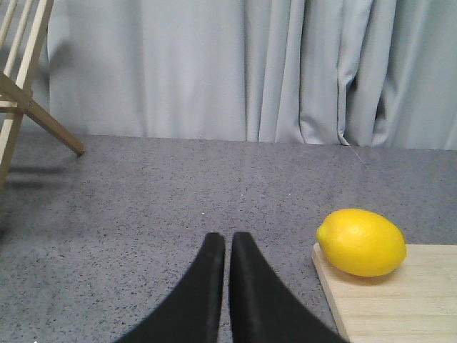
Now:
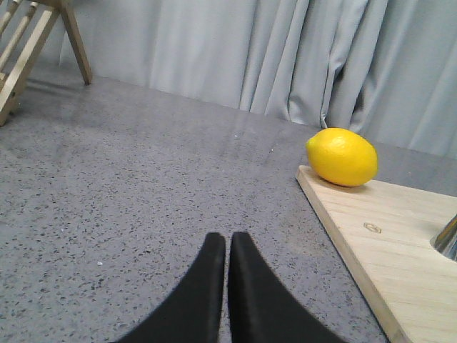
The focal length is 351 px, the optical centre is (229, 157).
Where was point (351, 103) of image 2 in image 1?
[371, 114]
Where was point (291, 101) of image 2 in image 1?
[302, 121]
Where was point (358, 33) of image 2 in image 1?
[368, 37]
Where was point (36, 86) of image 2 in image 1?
[24, 178]
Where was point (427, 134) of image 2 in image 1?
out of view
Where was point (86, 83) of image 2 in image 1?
[78, 155]
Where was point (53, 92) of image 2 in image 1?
[41, 183]
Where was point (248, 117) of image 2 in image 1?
[257, 153]
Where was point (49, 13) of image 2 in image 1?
[10, 121]
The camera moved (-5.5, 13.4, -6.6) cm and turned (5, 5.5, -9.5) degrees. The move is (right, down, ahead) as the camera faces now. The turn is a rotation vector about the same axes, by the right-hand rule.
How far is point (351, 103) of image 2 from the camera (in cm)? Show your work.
Same point in image 1: (371, 114)
Lens distortion: small
Corrected for the turn = (371, 114) rotated by (-5, -5.5, 9.5) degrees = (335, 166)
Shift in y = 166 - 103 = 63 px
Pixels from centre = 166 - 157 = 9 px
Depth = (focal length * move down - pixels from centre * move ahead) / shift = (351 * 13.4 - 9 * (-6.6)) / 63 = (4703.4 - (-59.4)) / 63 = 4762.8 / 63 = 75.6 cm
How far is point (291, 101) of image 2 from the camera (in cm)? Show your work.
Same point in image 1: (302, 121)
Lens distortion: small
Corrected for the turn = (302, 121) rotated by (-5, -5.5, 9.5) degrees = (270, 161)
Shift in y = 161 - 101 = 60 px
Pixels from centre = 161 - 157 = 4 px
Depth = (focal length * move down - pixels from centre * move ahead) / shift = (351 * 13.4 - 4 * (-6.6)) / 60 = (4703.4 - (-26.4)) / 60 = 4729.8 / 60 = 78.8 cm
